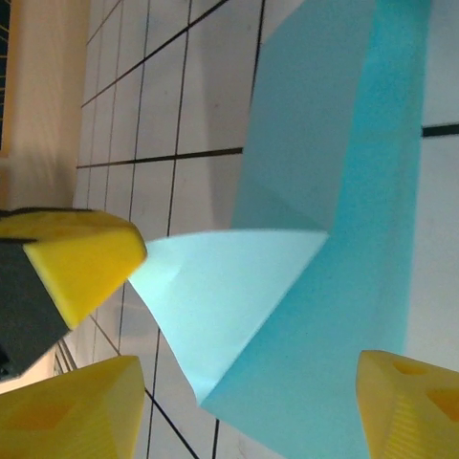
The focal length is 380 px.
What is the current distance between the fingertips and the paler underside at 220,287? -> 2.6 inches
